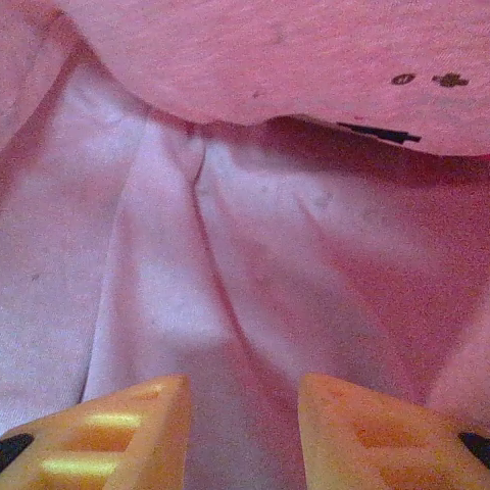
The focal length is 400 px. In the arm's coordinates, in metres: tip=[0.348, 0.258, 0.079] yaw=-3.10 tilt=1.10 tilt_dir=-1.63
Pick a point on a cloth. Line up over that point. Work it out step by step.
Cloth: pixel (115, 237)
Spot straight below the gripper: (212, 441)
Offset right in the picture ≈ -0.049 m
Offset up in the picture ≈ 0.083 m
Picture right, in the arm's axes = (cos(yaw), sin(yaw)) = (cos(-3.10), sin(-3.10)) = (-0.999, -0.042)
Picture up, in the arm's axes = (-sin(yaw), cos(yaw)) = (0.042, -0.999)
Move = offset right · picture right + offset up · picture up = -0.049 · (-0.999, -0.042) + 0.083 · (0.042, -0.999) = (0.052, -0.081) m
Goal = tip + move = (0.348, 0.258) + (0.052, -0.081) = (0.400, 0.177) m
Distance to move = √(0.052² + (-0.081)²) = 0.096 m
Lined up already (within 0.02 m)? 0.096 ≥ 0.02, so no
